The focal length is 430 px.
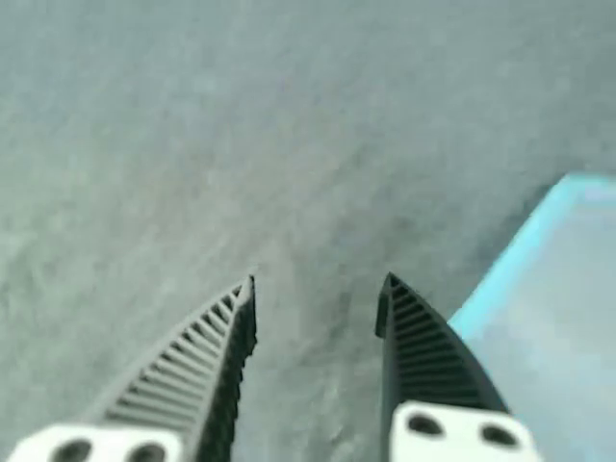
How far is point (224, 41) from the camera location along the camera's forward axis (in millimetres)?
308

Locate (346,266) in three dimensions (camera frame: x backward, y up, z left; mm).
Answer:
(-240, -18, -22)

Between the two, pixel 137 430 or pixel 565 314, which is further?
pixel 565 314

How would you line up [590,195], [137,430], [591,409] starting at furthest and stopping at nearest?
[590,195] > [591,409] > [137,430]

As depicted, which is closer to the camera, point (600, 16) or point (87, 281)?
point (87, 281)

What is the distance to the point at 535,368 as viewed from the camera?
21.7 centimetres

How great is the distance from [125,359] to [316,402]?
0.100 metres

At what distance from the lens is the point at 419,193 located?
0.256m

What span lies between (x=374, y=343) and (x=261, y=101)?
171 millimetres

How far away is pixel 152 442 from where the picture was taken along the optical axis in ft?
0.230

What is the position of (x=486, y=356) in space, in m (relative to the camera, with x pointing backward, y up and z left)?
(-0.219, -0.062, -0.091)

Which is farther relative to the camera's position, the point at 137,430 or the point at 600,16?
the point at 600,16

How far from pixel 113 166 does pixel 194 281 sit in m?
0.092

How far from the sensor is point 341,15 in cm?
32.3

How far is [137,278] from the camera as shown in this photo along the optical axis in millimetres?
240

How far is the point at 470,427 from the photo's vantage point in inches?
2.95

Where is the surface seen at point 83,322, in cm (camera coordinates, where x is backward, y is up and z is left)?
(-23.2, -4.8, 11.8)

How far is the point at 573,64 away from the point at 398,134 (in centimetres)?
13.8

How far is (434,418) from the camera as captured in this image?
0.077 metres

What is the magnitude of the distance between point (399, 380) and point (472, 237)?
17.0 cm

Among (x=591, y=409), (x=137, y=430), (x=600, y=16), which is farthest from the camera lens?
(x=600, y=16)

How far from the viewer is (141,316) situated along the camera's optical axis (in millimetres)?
233

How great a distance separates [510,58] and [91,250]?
29.8 centimetres
